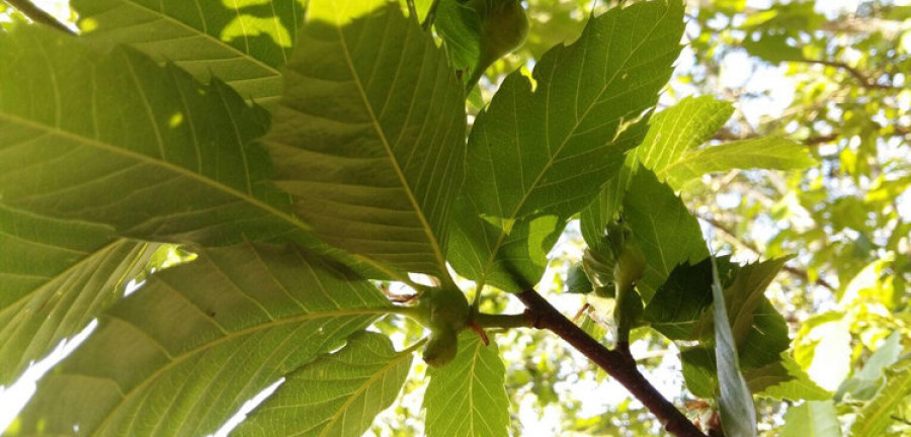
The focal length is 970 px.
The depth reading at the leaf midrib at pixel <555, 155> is 30.7 cm.
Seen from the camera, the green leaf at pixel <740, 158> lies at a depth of 40.2 cm.
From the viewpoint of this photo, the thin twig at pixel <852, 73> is 110.1 cm away.
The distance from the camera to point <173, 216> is 26.7 cm.
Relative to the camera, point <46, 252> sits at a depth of 29.8 cm.
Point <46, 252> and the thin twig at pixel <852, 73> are 100.2 cm apart.
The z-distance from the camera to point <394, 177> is 26.6 cm.
